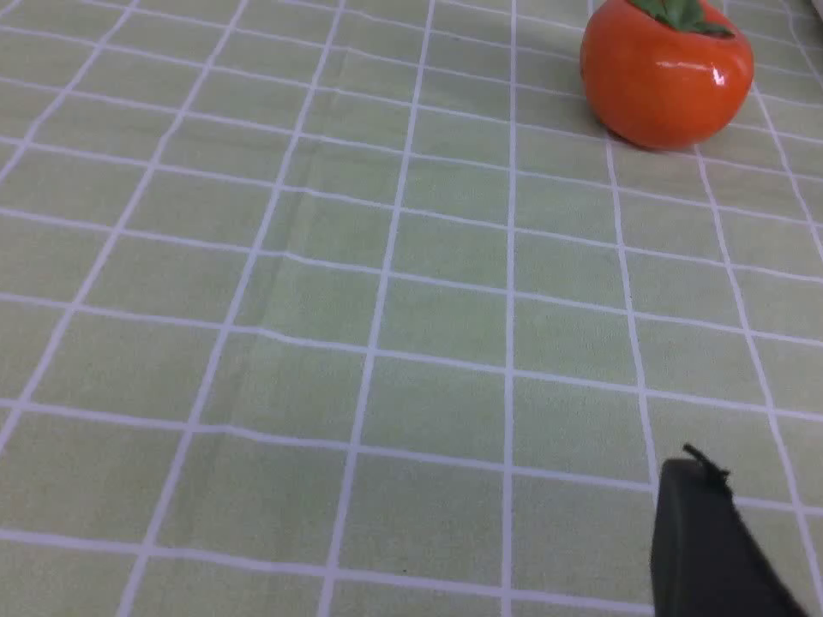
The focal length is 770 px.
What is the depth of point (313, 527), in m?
0.210
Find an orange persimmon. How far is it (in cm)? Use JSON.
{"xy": [665, 72], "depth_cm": 33.6}
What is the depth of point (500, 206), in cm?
33.5
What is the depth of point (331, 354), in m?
0.255
